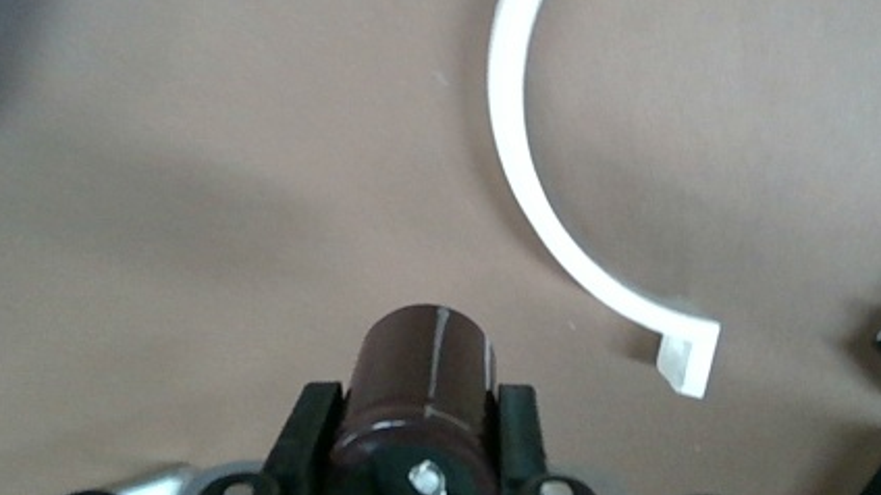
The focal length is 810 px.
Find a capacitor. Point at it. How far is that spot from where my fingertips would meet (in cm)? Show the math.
Where the fingertips would meet: pixel (417, 461), depth ~ 16.4 cm
Capacitor: pixel (412, 479), depth ~ 12.9 cm
Ahead = object depth - fingertip depth = 12.9 - 16.4 = -3.5 cm
Right of the fingertips ~ 0.1 cm
Down from the fingertips ~ -1.1 cm
Straight-line distance = sqrt(ahead**2 + right**2 + down**2) = sqrt((-3.5)**2 + 0.1**2 + (-1.1)**2) = 3.7 cm
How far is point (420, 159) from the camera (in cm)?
25.8
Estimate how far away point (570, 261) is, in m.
0.246
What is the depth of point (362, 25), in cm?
24.8
